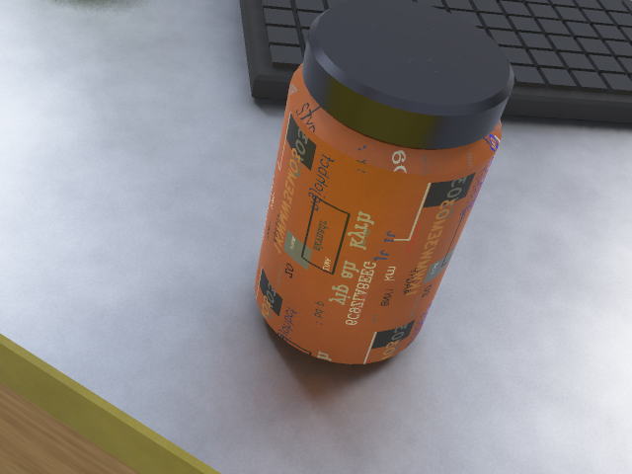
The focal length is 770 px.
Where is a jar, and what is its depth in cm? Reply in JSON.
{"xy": [376, 174], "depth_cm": 21.3}
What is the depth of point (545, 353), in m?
0.30
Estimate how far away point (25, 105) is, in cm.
35.3
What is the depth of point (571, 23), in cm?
47.6
